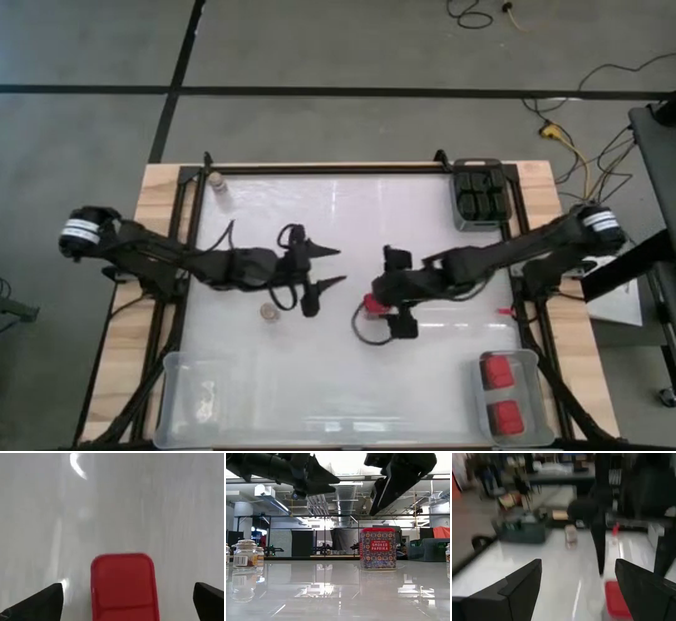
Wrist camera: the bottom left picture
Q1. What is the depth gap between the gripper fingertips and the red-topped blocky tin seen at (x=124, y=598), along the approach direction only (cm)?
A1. approximately 2.7 cm

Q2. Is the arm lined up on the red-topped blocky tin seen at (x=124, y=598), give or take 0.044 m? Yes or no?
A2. yes

